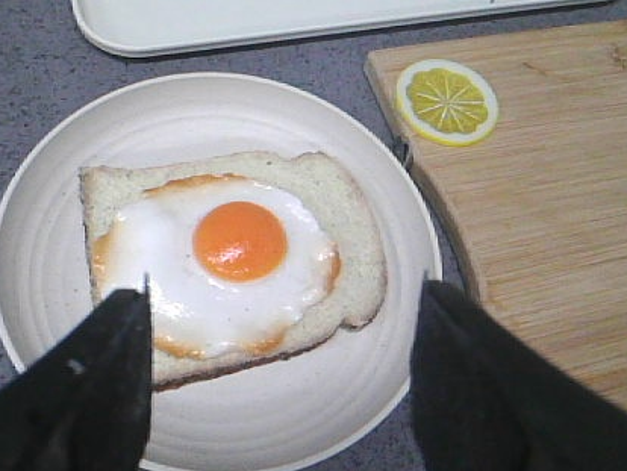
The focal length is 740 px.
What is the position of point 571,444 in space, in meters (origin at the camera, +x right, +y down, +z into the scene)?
(0.025, 0.020, 0.077)

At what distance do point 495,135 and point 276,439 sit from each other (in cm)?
20.2

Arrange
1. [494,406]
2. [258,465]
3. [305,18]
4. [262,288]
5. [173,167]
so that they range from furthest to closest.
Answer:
[305,18] > [173,167] > [262,288] > [258,465] > [494,406]

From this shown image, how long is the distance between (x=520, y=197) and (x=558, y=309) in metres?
0.061

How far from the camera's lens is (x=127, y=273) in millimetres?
316

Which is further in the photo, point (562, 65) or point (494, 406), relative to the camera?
point (562, 65)

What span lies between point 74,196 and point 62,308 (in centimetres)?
5.6

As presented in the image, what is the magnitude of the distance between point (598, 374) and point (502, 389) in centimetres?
28.6

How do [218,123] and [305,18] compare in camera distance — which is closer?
[218,123]

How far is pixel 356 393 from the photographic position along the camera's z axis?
330mm

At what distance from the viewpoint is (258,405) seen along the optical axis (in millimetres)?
325

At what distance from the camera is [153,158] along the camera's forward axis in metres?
0.369

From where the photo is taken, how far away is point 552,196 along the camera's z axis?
1.291ft

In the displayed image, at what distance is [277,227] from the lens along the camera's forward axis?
339 millimetres

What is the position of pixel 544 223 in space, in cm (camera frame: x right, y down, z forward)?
(11.6, -0.7, 38.4)

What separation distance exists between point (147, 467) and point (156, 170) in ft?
0.444

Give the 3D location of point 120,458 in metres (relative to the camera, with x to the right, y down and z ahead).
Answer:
(-0.026, 0.029, 0.101)

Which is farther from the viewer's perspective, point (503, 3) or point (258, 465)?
point (503, 3)

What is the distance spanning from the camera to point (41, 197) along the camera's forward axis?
0.339m

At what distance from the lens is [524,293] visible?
361 mm

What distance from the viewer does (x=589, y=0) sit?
49.3 cm

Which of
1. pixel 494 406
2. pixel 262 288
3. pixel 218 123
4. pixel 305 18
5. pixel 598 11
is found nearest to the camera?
pixel 494 406

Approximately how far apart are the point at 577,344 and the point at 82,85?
0.917 ft
